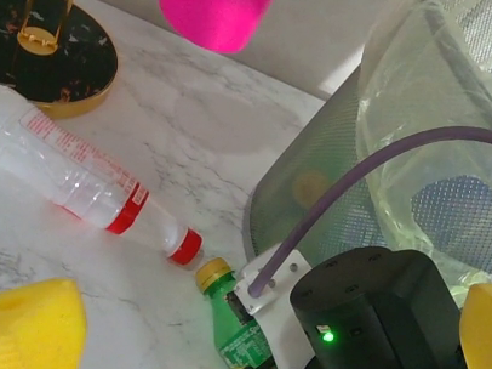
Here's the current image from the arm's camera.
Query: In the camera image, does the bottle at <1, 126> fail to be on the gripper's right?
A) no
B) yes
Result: B
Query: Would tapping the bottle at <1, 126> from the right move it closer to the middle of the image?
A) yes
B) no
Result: B
